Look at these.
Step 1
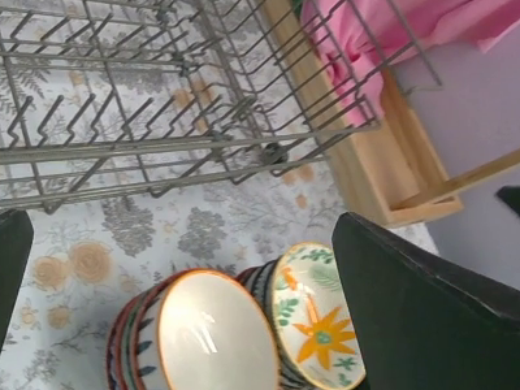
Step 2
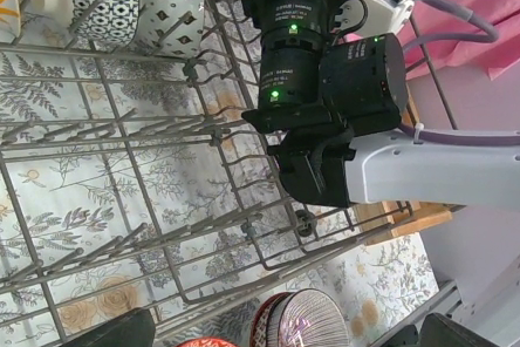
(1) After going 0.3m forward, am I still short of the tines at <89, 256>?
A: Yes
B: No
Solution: B
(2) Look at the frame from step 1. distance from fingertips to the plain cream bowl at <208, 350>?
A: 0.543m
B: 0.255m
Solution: B
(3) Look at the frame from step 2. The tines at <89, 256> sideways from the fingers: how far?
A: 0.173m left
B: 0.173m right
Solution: A
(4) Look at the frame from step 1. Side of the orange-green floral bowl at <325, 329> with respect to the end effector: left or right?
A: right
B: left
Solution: A
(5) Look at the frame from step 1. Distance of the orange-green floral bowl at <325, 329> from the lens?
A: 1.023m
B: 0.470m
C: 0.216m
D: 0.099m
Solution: B
